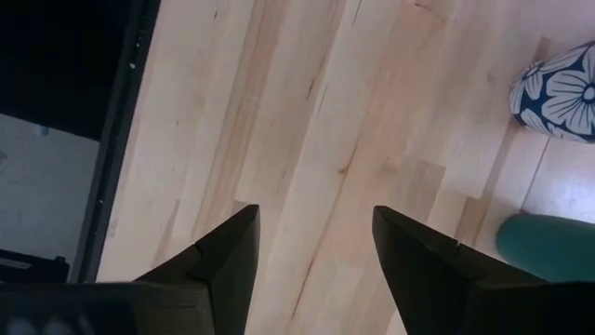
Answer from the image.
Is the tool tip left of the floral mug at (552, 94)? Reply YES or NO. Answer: YES
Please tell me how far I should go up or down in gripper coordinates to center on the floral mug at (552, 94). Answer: It's 0.028m up in the gripper's frame.
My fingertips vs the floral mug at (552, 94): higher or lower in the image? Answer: In the image, the fingertips appear lower than the floral mug at (552, 94).
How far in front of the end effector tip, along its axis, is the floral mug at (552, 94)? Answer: I'd say 0.133m.
